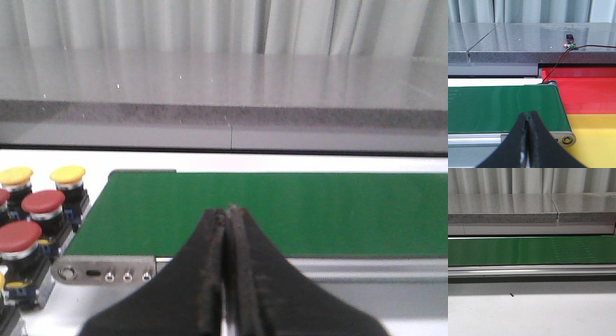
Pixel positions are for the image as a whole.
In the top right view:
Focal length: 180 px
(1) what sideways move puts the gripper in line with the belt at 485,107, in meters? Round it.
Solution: 0.08 to the left
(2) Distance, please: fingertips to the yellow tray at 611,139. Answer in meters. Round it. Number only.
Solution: 0.29
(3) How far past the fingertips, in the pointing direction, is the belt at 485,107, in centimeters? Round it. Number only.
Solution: 19
